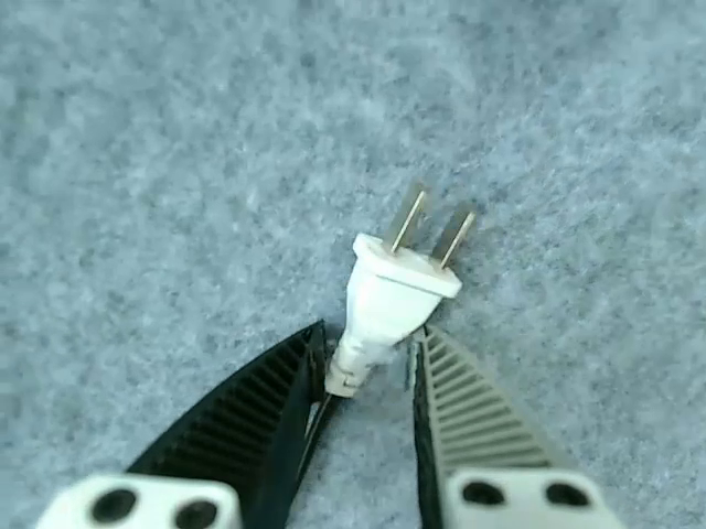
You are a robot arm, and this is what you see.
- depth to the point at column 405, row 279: 105 mm.
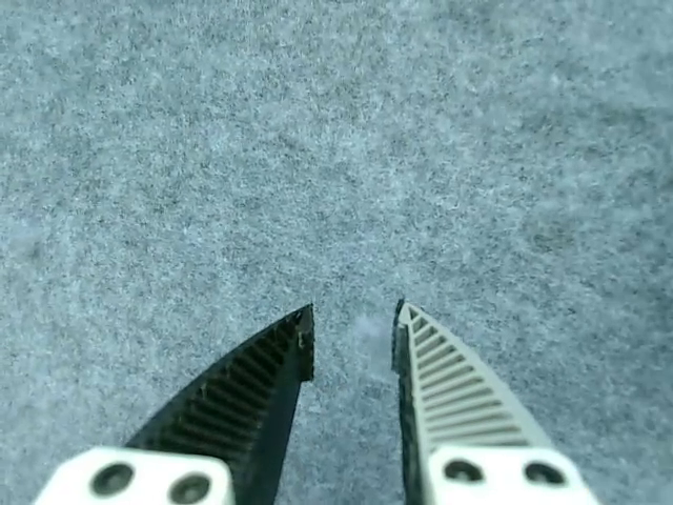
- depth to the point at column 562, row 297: 137 mm.
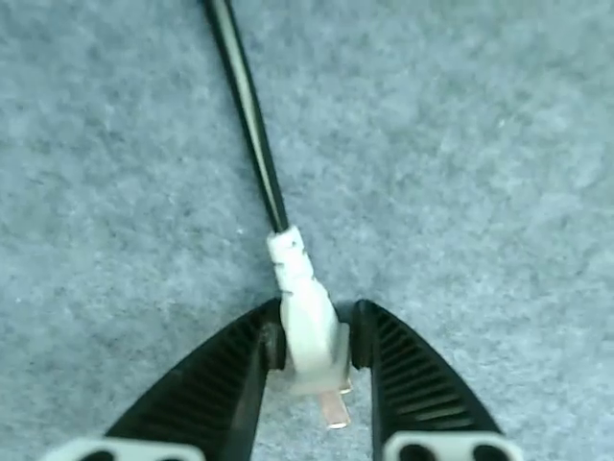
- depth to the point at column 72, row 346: 133 mm.
